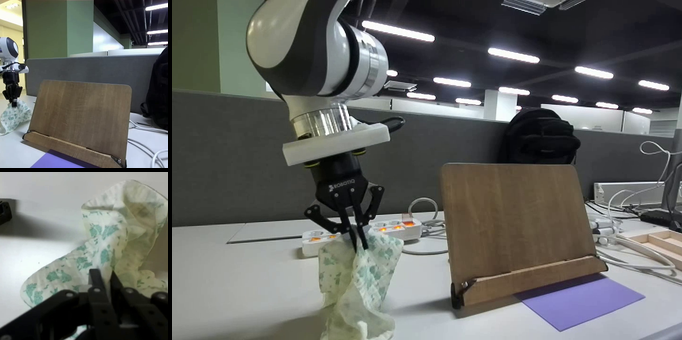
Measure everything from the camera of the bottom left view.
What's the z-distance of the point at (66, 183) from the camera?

278 millimeters

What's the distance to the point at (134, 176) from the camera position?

262 millimeters

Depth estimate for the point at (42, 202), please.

288 millimeters

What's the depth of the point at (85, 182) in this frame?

273 millimeters

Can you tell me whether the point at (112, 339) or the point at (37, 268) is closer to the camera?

the point at (112, 339)

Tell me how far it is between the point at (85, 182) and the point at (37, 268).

147 millimeters

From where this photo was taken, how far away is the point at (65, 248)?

293 millimeters

